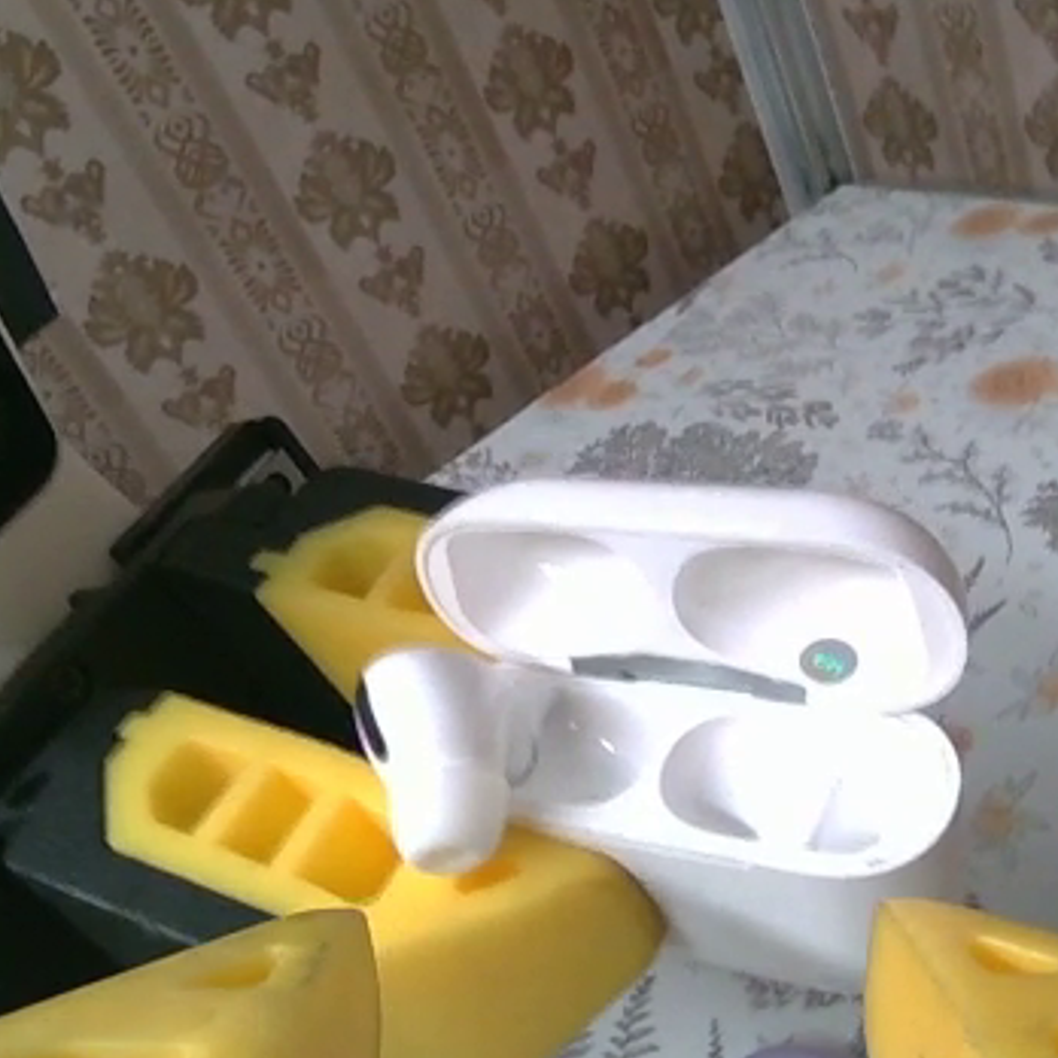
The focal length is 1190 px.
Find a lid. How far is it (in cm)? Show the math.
Pixel: (798, 597)
Endpoints: (417, 553), (961, 615)
Size in pixels = sqrt((961 - 417)**2 + (615 - 553)**2) = 548 px
Real size ~ 5.4 cm
Depth = focal length * real size / size in pixels = 1190 * 5.4 / 548 = 11.7 cm
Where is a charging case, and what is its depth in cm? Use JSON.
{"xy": [703, 682], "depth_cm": 12.1}
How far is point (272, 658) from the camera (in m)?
0.160
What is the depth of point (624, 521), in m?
0.109
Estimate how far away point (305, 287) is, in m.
0.728
